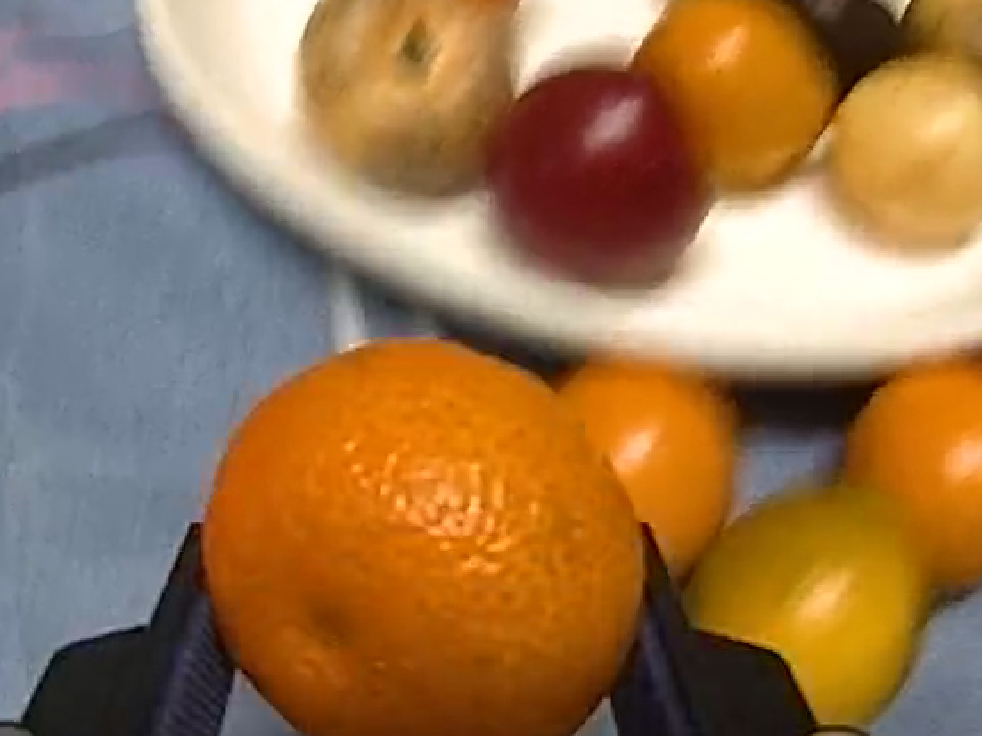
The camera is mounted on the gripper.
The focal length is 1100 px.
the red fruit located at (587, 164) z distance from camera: 7 inches
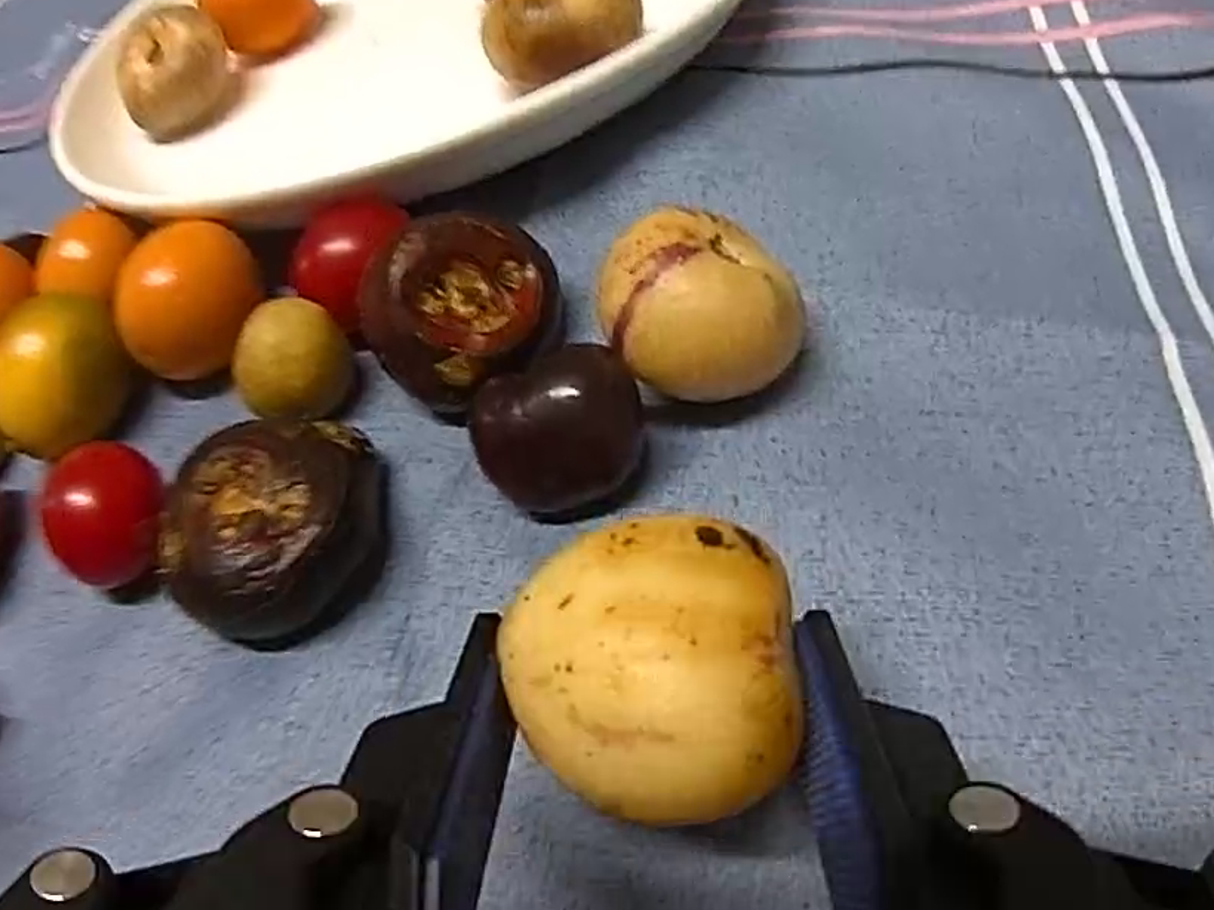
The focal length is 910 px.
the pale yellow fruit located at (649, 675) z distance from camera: 4 inches
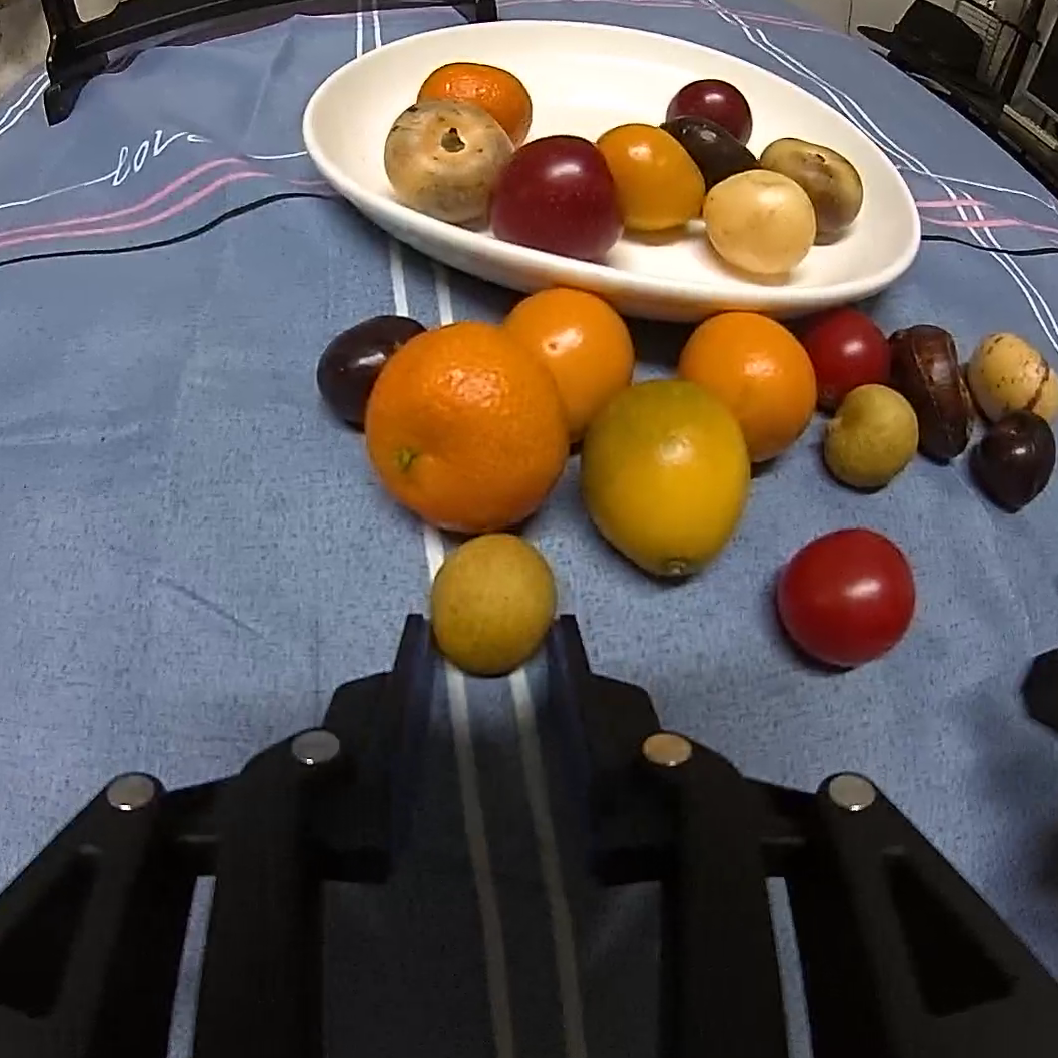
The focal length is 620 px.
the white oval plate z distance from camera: 11 inches
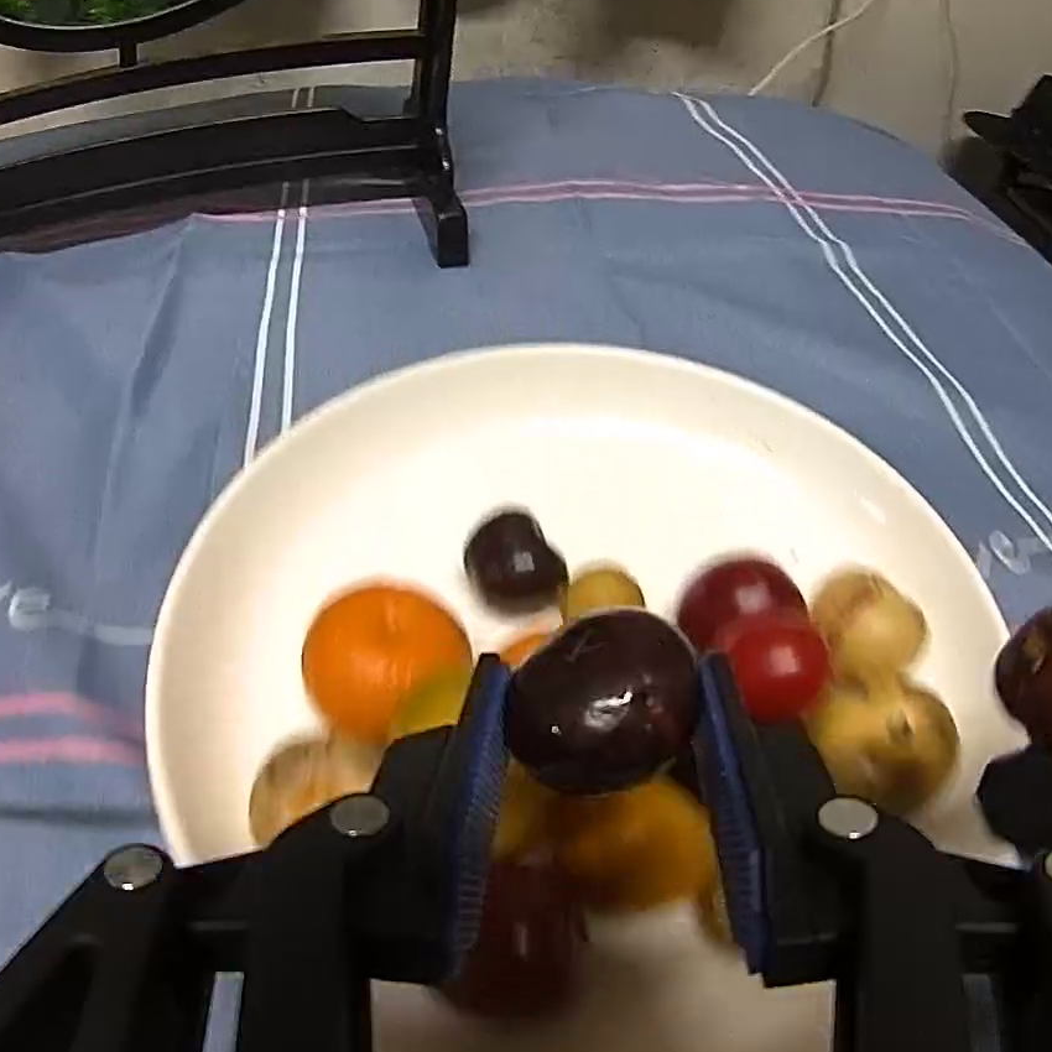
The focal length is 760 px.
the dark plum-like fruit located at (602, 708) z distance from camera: 4 inches
